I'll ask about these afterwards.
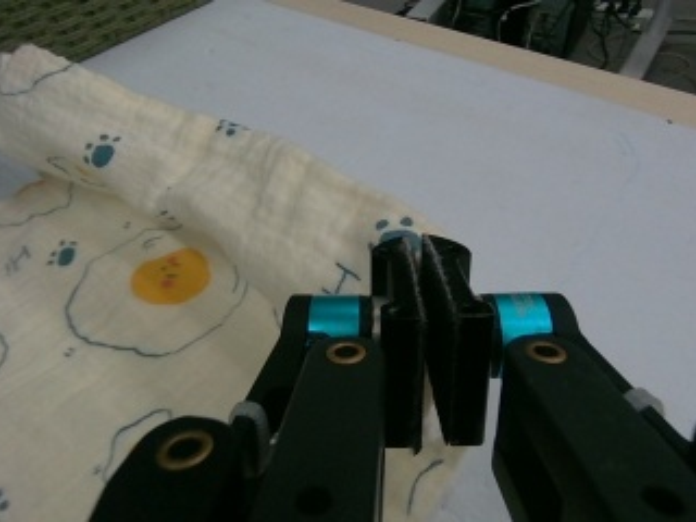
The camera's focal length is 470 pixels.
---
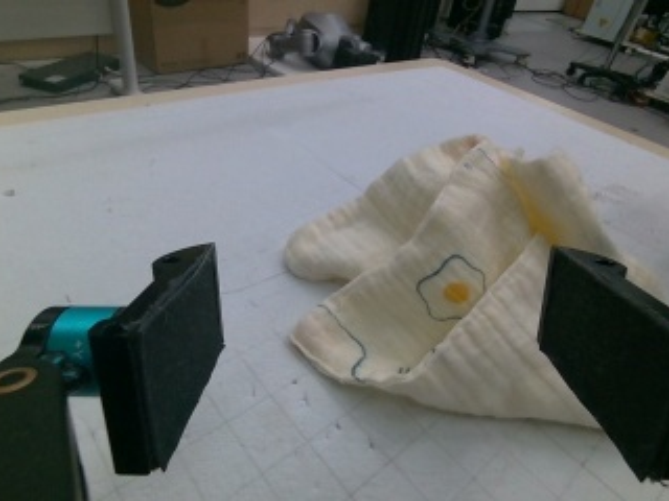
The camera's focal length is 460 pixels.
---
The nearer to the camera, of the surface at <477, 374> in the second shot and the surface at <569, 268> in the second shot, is the surface at <569, 268> in the second shot.
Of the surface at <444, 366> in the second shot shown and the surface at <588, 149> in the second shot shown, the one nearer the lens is the surface at <444, 366> in the second shot shown.
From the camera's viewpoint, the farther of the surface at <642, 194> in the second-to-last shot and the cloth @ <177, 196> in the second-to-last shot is the surface at <642, 194> in the second-to-last shot.
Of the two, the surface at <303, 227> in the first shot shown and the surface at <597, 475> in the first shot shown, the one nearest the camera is the surface at <597, 475> in the first shot shown.
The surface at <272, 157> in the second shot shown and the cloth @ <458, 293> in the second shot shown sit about 0.194 m from each other.
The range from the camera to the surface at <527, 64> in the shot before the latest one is 0.339 m.
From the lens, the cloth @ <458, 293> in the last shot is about 0.191 m away.
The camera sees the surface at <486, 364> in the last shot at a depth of 0.171 m.
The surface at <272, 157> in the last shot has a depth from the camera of 0.335 m.
